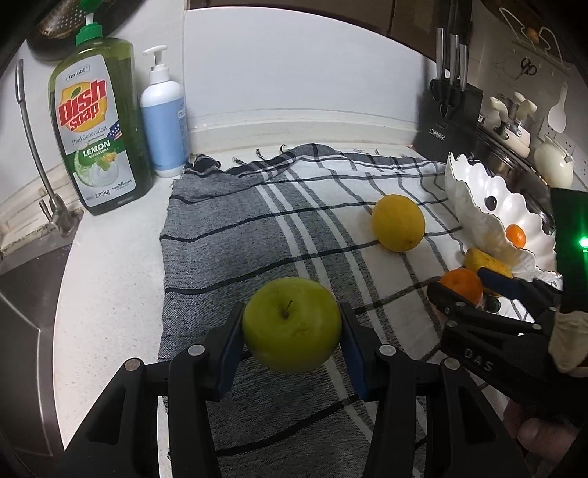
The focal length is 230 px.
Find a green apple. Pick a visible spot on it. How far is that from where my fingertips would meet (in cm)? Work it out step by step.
Where the fingertips would meet: pixel (290, 308), depth ≈ 13.1 cm
Green apple: pixel (293, 317), depth ≈ 9.0 cm
Forward = object depth - fingertip depth = 9.0 - 13.1 = -4.1 cm
Right of the fingertips ≈ 0.1 cm
Down from the fingertips ≈ -0.7 cm
Straight-line distance = √(forward² + right² + down²) = √((-4.1)² + 0.1² + (-0.7)²) = 4.2 cm
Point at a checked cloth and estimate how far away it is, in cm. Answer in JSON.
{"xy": [248, 226], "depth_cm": 22.3}
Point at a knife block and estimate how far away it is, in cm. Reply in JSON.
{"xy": [440, 136], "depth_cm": 38.6}
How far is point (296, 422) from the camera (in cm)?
11.3
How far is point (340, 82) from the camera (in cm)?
32.5
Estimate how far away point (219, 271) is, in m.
0.18
